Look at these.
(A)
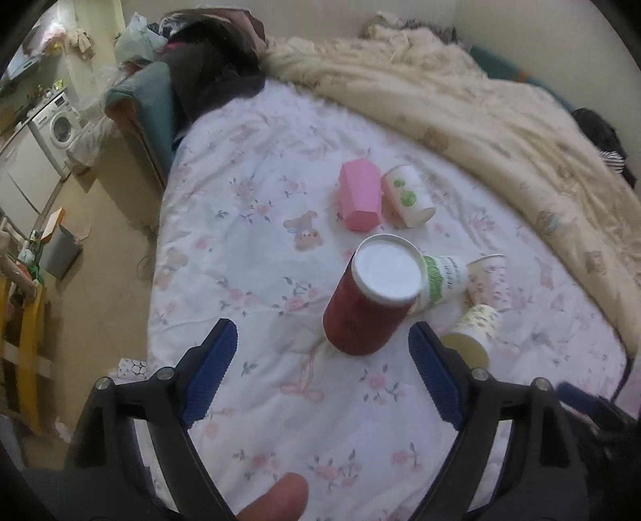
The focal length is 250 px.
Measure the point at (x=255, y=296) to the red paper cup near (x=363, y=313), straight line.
15.3 cm
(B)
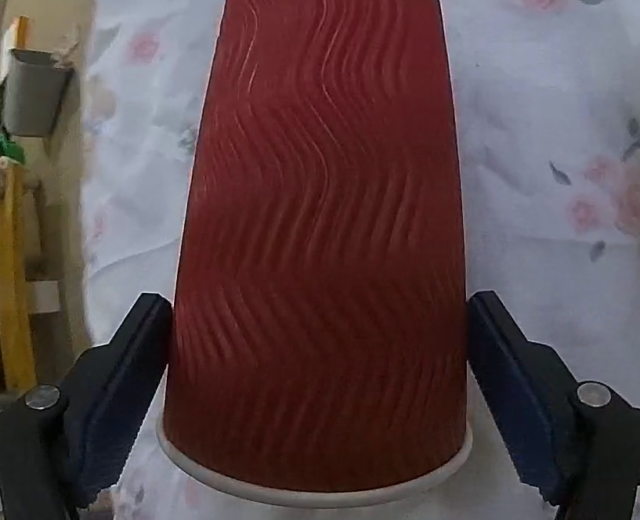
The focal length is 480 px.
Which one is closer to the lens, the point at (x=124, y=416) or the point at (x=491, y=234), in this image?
the point at (x=124, y=416)
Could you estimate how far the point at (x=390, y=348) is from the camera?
8.7 cm
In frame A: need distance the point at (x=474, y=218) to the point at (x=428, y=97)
30.9 cm
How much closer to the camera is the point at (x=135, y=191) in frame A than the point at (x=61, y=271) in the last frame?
66.0 cm
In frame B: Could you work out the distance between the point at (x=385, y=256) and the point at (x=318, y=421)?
3.2 cm
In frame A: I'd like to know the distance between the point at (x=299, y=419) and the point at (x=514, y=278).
36.6 cm
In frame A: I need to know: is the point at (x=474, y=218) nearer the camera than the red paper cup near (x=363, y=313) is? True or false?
false
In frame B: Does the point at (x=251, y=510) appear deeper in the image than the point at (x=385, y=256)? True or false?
true
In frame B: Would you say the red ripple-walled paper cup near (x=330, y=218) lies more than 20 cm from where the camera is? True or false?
false
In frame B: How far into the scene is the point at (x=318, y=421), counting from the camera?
8.3 cm
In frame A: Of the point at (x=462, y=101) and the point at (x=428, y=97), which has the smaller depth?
the point at (x=428, y=97)
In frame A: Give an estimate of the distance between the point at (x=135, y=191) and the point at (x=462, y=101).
108.5 cm
